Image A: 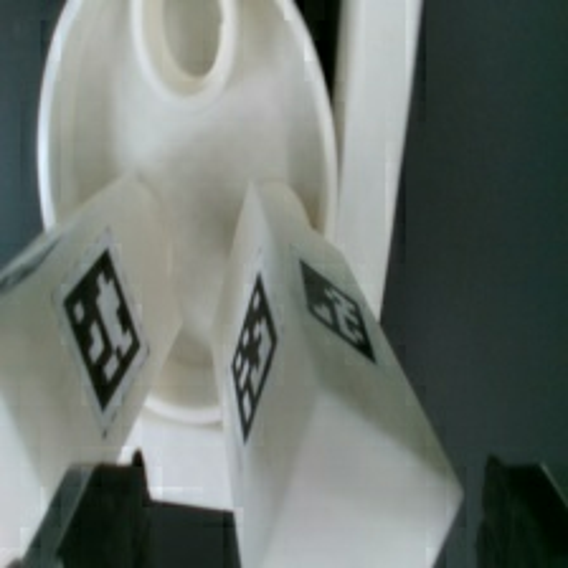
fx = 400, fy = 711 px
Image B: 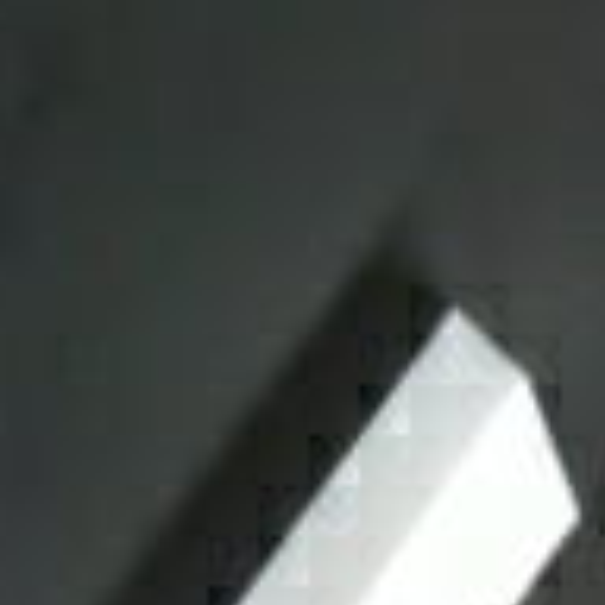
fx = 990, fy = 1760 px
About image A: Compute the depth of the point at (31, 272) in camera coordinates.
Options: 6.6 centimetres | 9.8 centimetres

9.8 centimetres

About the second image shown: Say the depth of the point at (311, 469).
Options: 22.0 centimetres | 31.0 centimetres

22.0 centimetres

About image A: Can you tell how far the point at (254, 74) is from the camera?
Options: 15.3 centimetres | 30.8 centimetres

15.3 centimetres

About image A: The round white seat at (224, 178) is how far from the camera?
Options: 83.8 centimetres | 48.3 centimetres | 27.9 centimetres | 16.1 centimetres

16.1 centimetres

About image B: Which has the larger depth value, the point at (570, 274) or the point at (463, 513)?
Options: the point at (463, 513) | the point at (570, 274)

the point at (570, 274)

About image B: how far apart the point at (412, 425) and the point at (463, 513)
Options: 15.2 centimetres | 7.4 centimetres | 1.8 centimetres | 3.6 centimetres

1.8 centimetres

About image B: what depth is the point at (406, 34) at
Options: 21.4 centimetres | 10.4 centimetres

21.4 centimetres

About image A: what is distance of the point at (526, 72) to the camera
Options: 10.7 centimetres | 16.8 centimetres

16.8 centimetres

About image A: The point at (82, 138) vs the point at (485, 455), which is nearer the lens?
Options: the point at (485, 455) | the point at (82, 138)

the point at (82, 138)

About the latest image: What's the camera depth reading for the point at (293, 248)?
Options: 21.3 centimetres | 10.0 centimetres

21.3 centimetres

